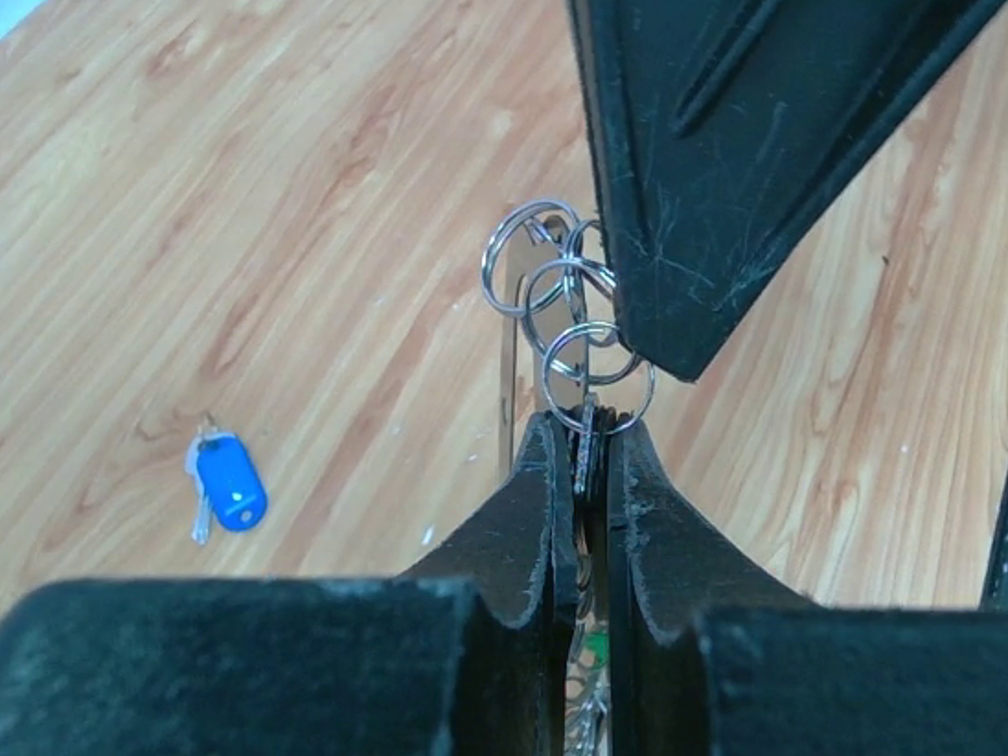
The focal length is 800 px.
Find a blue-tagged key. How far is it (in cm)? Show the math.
Pixel: (219, 466)
Endpoints: (194, 481), (259, 475)
Apparent size = √((259 − 194)² + (481 − 475)²) = 65 px
Real size ≈ 3.0 cm
Depth = focal length × real size / apparent size = 800 × 3.0 / 65 = 36.9 cm
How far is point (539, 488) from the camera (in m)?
0.105
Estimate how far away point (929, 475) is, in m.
0.319
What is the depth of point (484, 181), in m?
0.435
